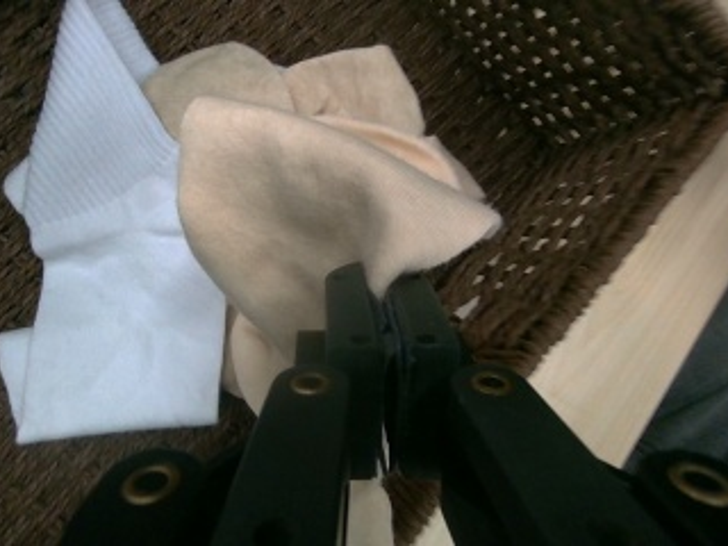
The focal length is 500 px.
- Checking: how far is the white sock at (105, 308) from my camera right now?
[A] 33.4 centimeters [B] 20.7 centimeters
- [B]
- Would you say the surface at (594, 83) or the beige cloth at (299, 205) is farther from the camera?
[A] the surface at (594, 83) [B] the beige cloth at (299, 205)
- [A]
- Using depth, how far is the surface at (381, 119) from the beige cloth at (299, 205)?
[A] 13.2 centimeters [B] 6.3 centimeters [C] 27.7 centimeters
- [A]
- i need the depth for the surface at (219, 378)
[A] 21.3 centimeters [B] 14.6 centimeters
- [A]
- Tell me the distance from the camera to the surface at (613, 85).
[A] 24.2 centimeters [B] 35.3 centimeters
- [A]
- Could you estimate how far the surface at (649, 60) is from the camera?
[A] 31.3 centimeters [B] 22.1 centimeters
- [B]
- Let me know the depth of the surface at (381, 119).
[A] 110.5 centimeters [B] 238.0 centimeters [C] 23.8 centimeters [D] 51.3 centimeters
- [C]
